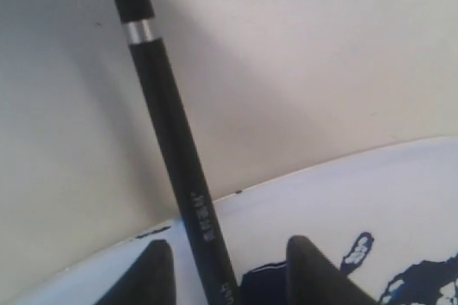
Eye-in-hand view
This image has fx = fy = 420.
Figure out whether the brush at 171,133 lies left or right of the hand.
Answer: left
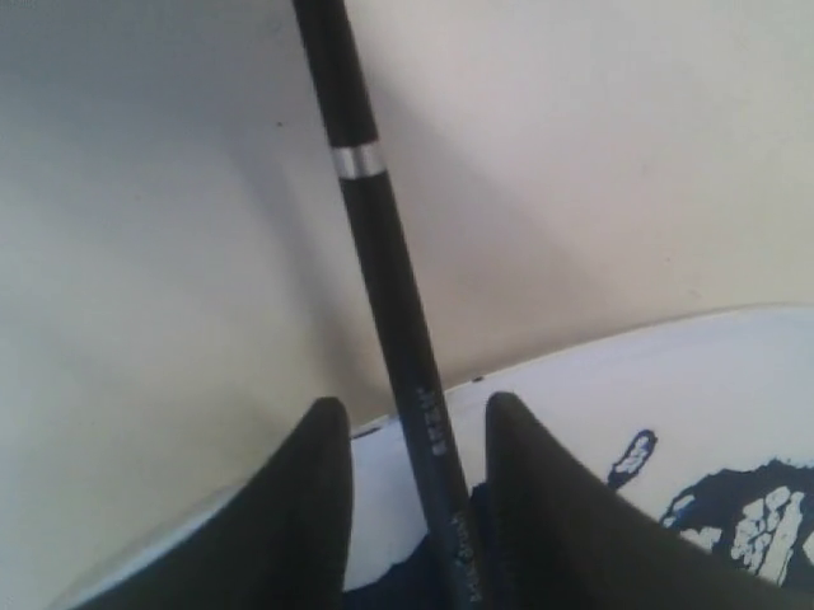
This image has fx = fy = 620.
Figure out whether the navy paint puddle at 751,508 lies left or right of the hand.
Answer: right
